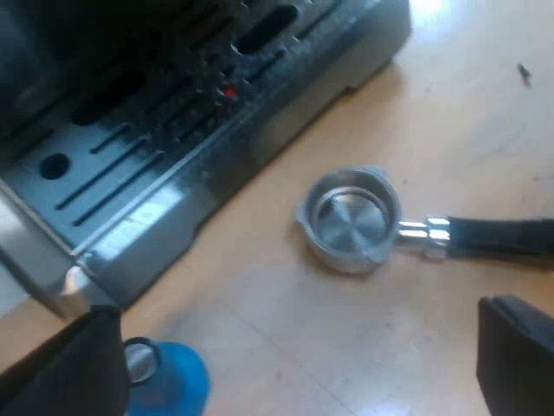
Query: Give me the depth of the worktop near x=450, y=104.
[1] 10 in
[2] 16 in
Result: [2]
Query: What distance is there between the round silver metal holder near x=351, y=218 and the grey brushed-metal espresso machine near x=173, y=173? Round it.
Result: 4 in
Query: Would you say the round silver metal holder near x=351, y=218 sits under 20 in away from the camera?
[1] No
[2] Yes
Result: [2]
Query: Determine whether the pale wooden table near x=450, y=130 is located at a distance greater than 6.9 in from the camera.
[1] No
[2] Yes
Result: [2]
Query: Can you tell me whether the grey brushed-metal espresso machine near x=173, y=173 or pixel x=519, y=135 is closer to the camera?
[1] pixel x=519, y=135
[2] the grey brushed-metal espresso machine near x=173, y=173
Result: [2]
Query: Length of the straight line joining the pale wooden table near x=450, y=130 and the worktop near x=450, y=104? Round it.
Result: 1 in
